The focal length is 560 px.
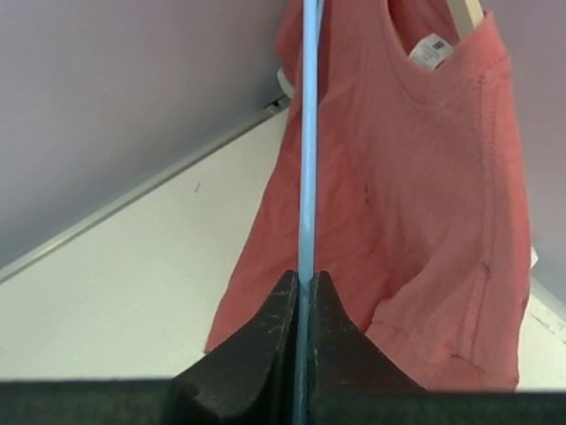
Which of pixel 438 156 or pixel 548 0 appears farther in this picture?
pixel 548 0

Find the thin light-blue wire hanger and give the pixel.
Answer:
(308, 89)

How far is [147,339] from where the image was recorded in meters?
0.526

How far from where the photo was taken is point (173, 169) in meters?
0.638

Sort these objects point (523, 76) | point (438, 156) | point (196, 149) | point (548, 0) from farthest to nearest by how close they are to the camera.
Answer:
point (196, 149) > point (523, 76) > point (548, 0) > point (438, 156)

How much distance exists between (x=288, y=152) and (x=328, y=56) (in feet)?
0.500

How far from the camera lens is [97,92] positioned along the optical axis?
52.7 centimetres

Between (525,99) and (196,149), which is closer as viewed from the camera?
(525,99)

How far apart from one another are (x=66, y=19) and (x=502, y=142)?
0.361 metres

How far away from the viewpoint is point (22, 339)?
52.0cm

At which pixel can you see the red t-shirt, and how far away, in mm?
[423, 189], 328 mm

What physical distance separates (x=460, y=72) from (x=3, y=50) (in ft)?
1.140

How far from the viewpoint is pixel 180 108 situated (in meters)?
0.617

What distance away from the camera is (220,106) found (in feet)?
2.166

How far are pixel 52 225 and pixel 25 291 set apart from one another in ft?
0.241

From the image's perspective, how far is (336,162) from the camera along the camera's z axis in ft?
1.795

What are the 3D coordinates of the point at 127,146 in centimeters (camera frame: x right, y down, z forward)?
(-16.2, -6.9, 60.2)

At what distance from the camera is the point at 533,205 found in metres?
0.562

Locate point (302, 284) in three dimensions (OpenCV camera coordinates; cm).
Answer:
(0.5, 1.8, 14.3)
